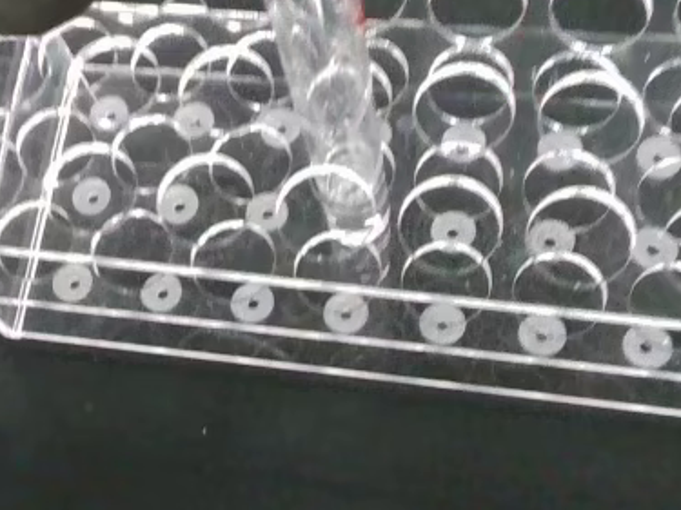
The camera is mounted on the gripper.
* **the point at column 104, row 193 depth estimate:** 29.2 cm
* **depth to the point at column 469, row 0:** 24.9 cm
* **the point at column 104, row 193–the point at column 353, row 498 distance:** 10.4 cm
* **the point at column 631, row 289 / the point at column 222, row 360 distance:** 10.2 cm
* **direct distance the point at column 298, row 333–the point at column 28, row 402:** 7.2 cm
